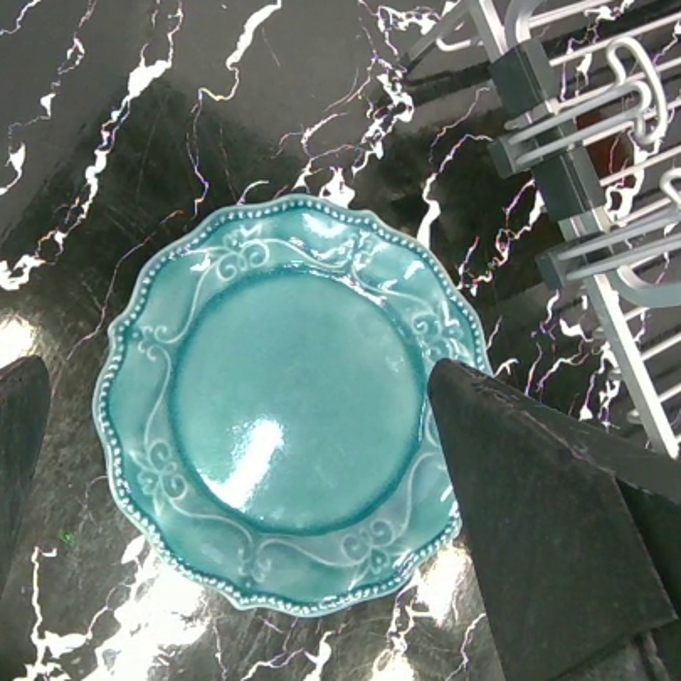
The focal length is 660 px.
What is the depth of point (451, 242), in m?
0.378
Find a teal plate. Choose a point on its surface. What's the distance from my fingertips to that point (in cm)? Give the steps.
Where the fingertips would meet: pixel (244, 379), depth ≈ 14.9 cm
Teal plate: pixel (263, 414), depth ≈ 33.9 cm
Forward = object depth - fingertip depth = 33.9 - 14.9 = 19.0 cm
Right of the fingertips ≈ 0.7 cm
Down from the fingertips ≈ 4.3 cm
Total distance = sqrt(forward^2 + right^2 + down^2) = sqrt(19.0^2 + 0.7^2 + 4.3^2) = 19.5 cm
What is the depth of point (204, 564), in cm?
31.0
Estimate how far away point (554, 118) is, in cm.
29.0
